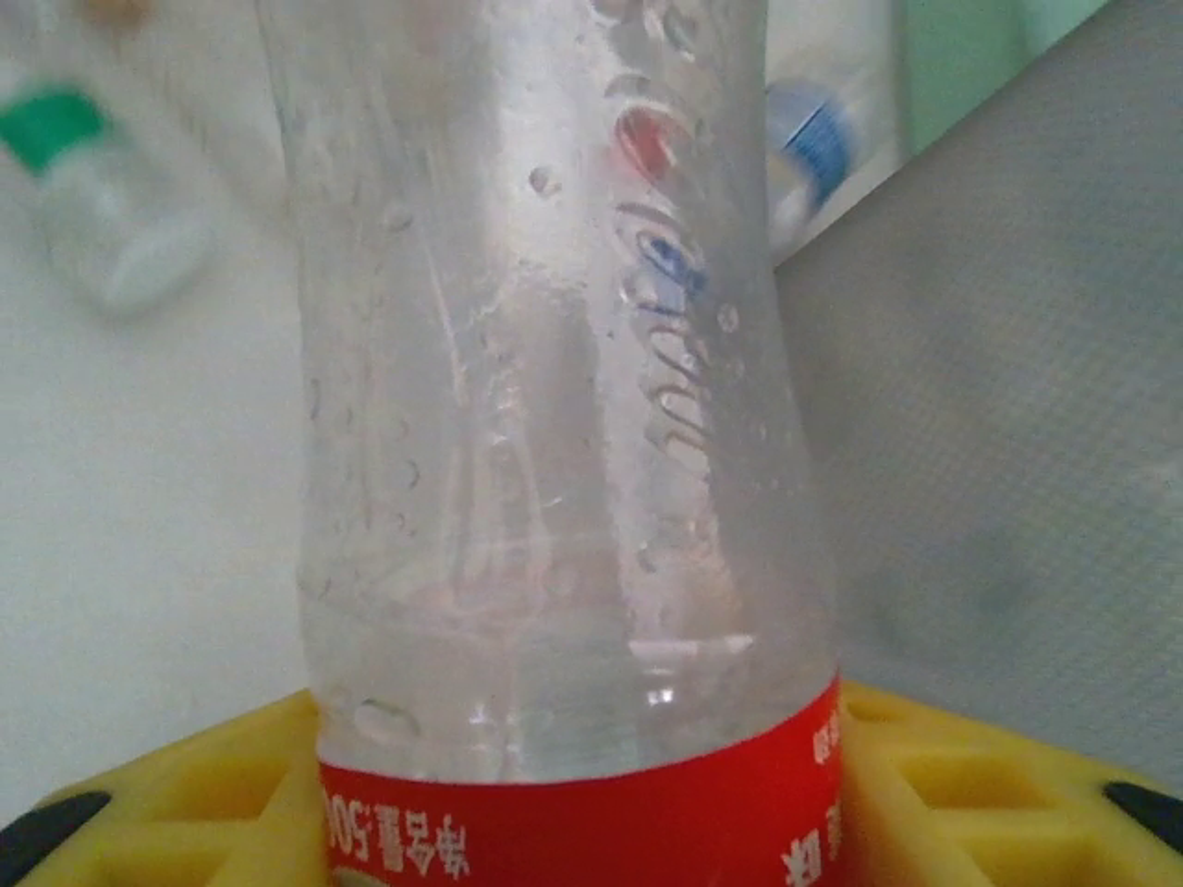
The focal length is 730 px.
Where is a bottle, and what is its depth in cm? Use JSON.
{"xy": [104, 226], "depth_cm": 20.4}
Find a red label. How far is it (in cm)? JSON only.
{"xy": [745, 814], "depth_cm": 5.6}
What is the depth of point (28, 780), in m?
0.190
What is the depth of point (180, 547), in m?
0.218
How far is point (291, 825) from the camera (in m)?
0.059
